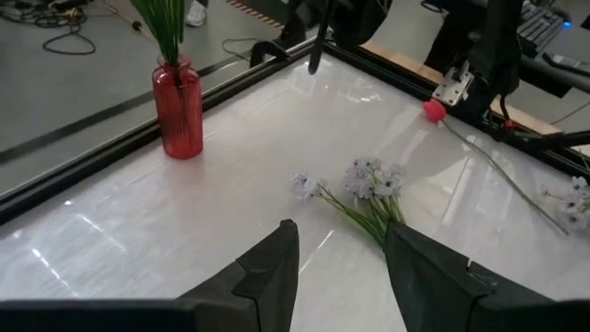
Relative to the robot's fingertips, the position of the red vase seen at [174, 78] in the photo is higher.
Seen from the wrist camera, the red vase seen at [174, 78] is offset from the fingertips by 16.4 cm to the left.
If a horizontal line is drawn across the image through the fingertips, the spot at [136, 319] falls below it.
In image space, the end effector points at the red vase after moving up.
